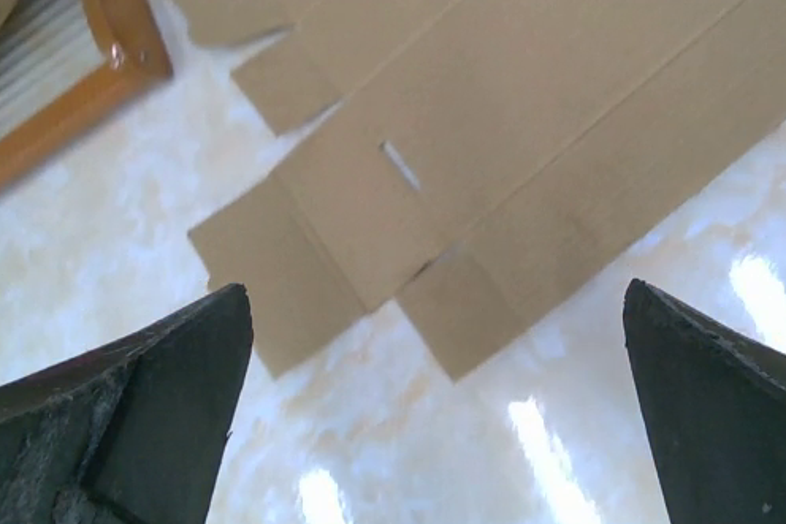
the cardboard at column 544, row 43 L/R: Right.
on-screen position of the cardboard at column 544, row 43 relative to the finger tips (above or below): Above.
